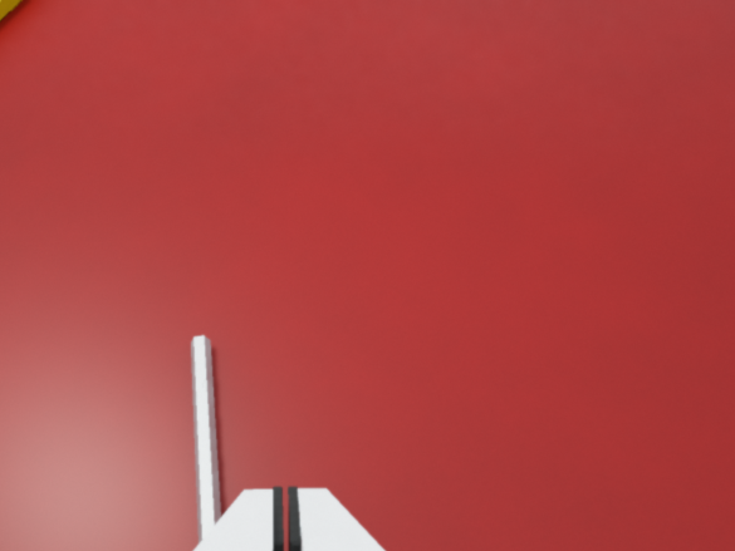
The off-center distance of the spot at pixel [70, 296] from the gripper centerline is 4.9 centimetres left.
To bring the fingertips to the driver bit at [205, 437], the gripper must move 1.5 centimetres left, 0.7 centimetres up and 2.0 centimetres forward.
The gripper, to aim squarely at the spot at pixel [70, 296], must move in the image up.
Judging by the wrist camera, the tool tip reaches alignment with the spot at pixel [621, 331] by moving up.
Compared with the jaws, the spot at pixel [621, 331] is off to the right.
